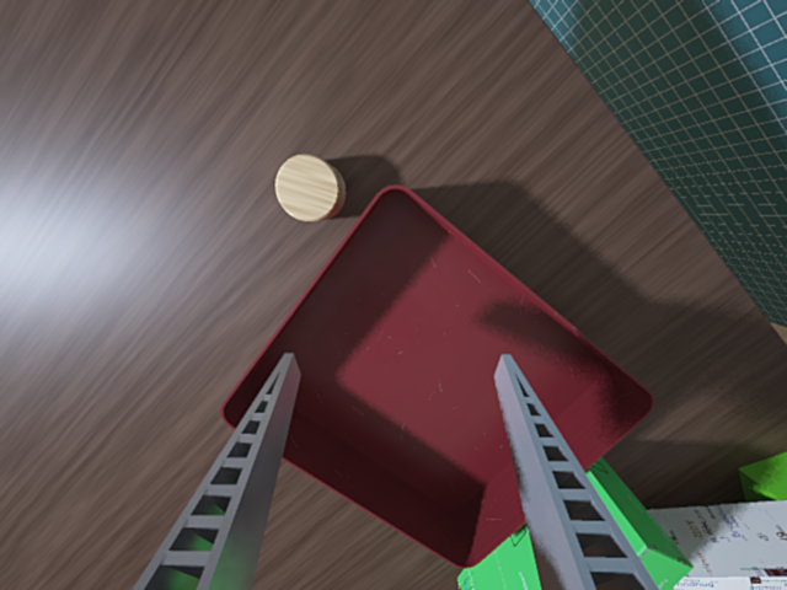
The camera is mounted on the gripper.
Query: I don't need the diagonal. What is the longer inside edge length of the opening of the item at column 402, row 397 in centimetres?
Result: 18.6
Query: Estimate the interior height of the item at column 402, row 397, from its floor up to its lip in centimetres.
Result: 4.1
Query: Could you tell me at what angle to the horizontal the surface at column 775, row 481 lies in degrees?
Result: 90
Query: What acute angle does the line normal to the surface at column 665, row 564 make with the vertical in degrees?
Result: 1
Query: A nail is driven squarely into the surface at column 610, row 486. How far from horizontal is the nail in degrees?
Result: 0
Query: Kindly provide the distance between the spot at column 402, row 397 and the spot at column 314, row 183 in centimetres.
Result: 14.8
